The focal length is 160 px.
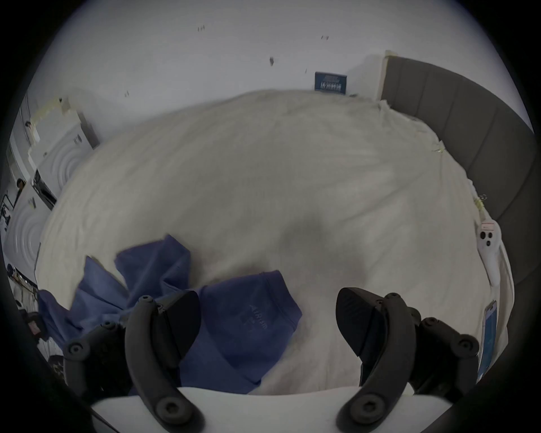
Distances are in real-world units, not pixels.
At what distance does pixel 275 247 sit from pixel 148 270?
0.424 feet

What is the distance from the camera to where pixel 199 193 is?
22.3 cm

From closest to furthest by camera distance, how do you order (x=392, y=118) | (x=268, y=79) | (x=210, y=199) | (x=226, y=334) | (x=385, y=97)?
(x=226, y=334), (x=210, y=199), (x=392, y=118), (x=385, y=97), (x=268, y=79)

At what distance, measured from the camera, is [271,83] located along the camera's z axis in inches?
25.68

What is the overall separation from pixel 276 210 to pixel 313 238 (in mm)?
57

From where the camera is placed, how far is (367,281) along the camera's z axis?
13.7 cm

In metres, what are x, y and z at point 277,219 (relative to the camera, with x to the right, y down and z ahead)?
(0.009, 0.002, 0.188)

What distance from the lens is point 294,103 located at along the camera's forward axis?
1.460ft

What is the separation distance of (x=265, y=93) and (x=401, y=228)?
757 millimetres

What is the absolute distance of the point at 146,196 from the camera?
9.19 inches

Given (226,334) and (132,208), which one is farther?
(132,208)

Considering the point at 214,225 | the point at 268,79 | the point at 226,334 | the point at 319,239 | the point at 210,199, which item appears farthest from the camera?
the point at 268,79

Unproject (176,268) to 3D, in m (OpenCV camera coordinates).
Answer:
(-0.082, 0.044, 0.118)

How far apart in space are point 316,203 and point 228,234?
114 millimetres

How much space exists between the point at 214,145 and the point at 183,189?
128mm

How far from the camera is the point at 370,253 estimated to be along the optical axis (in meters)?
0.152

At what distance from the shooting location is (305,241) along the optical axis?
16.9cm

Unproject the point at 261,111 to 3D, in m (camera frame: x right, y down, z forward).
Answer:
(-0.029, -0.316, 0.412)

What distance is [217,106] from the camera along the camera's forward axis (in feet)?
1.720

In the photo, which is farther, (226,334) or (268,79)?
(268,79)

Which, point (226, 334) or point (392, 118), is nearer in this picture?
point (226, 334)

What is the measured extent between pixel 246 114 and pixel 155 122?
580mm

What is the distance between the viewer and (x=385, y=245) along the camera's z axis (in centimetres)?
15.4
